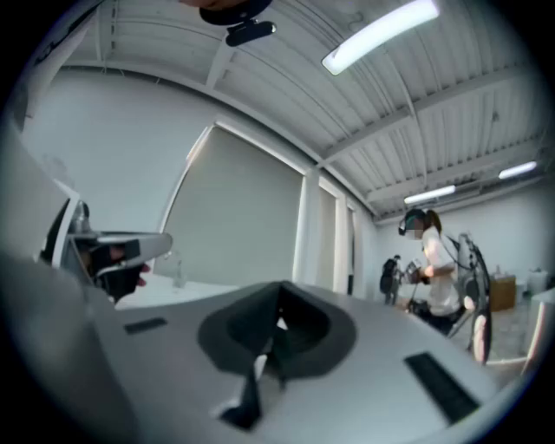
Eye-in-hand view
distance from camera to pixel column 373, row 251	301.5 centimeters
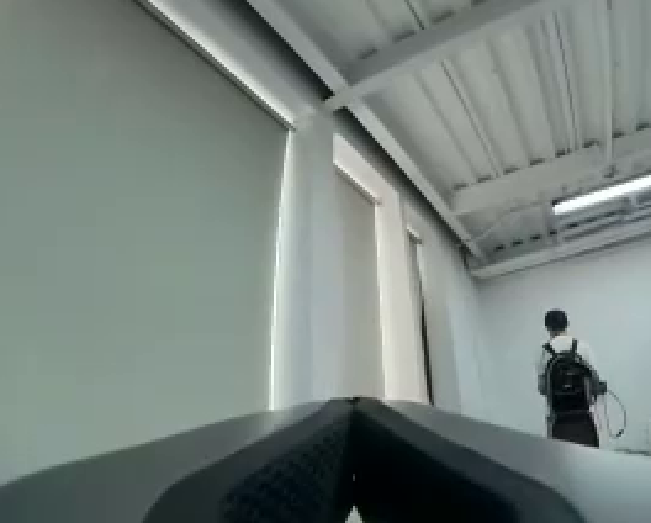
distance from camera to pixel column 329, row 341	160.1 centimeters
